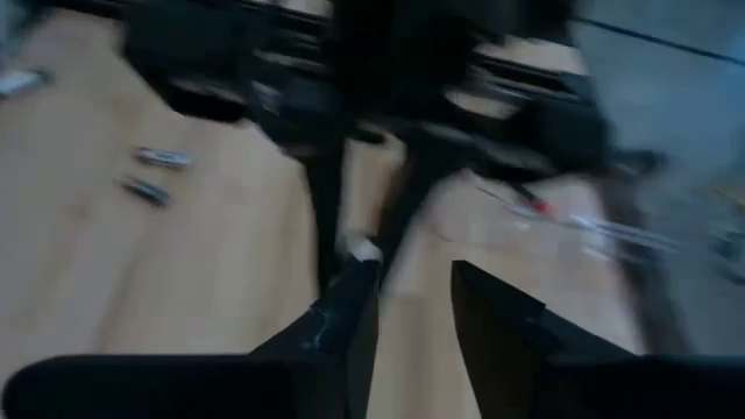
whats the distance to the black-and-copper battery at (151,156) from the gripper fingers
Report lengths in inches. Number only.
14.2

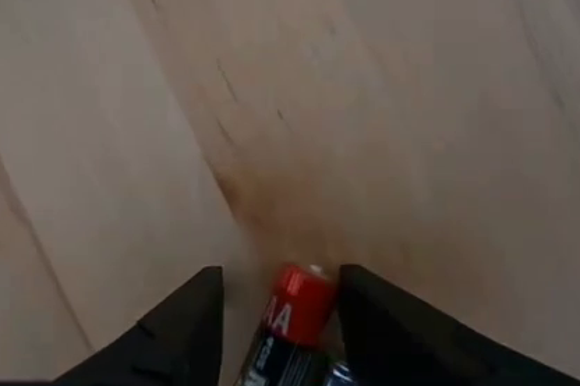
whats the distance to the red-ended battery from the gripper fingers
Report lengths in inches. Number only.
0.8

